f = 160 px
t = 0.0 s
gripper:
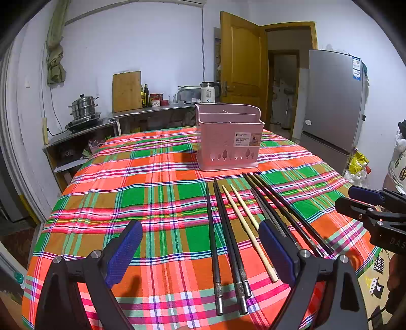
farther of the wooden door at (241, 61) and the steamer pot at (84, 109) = wooden door
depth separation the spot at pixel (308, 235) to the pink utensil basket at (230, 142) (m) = 0.137
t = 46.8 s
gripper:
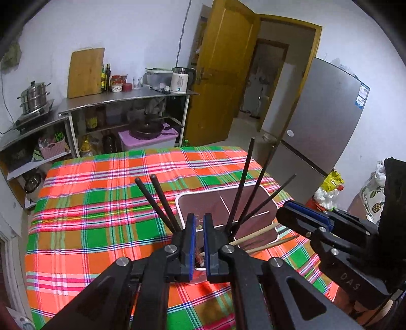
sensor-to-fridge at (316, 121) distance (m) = 0.838
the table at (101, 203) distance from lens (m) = 0.295
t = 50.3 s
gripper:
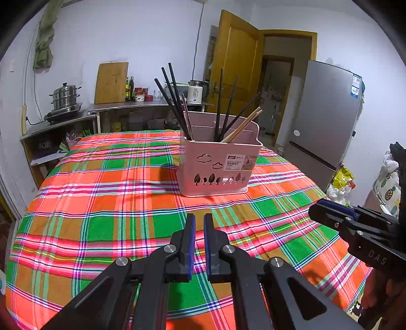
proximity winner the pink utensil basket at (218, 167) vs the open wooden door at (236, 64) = pink utensil basket
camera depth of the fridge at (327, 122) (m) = 0.826
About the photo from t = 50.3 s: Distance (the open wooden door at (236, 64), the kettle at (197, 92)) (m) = 0.726
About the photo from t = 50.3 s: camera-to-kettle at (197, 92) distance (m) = 1.335
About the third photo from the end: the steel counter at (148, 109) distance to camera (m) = 1.320
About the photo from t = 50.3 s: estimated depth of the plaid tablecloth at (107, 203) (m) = 0.233
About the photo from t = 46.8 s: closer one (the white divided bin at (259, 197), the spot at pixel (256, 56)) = white divided bin at (259, 197)
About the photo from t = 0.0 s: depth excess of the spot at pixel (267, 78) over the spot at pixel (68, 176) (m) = 0.637
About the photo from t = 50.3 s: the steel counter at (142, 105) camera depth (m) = 1.116
